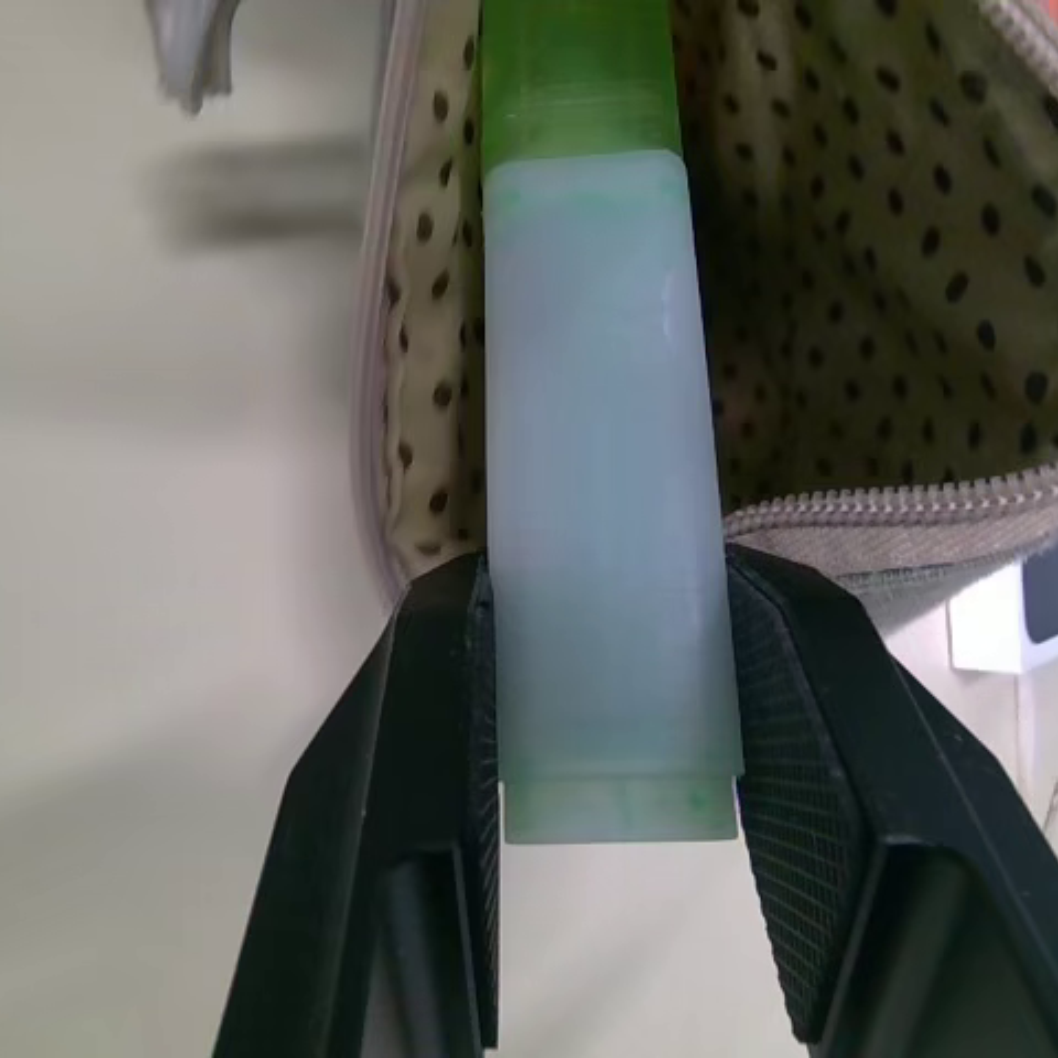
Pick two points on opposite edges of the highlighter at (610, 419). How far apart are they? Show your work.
Physical size: about 2.4 cm
Edge pixels: (488, 426), (710, 415)
Size in pixels = sqrt((710 - 488)^2 + (426 - 415)^2) = 222 px
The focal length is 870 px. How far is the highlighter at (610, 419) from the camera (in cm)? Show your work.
Distance from the camera = focal length * physical size / size in pixels = 870 * 2.4 / 222 = 9.4 cm
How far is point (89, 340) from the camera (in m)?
0.131
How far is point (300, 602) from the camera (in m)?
0.149
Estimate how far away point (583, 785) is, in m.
0.084
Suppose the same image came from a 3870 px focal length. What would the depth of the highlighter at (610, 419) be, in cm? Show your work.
Distance from the camera = focal length * physical size / size in pixels = 3870 * 2.4 / 222 = 41.8 cm
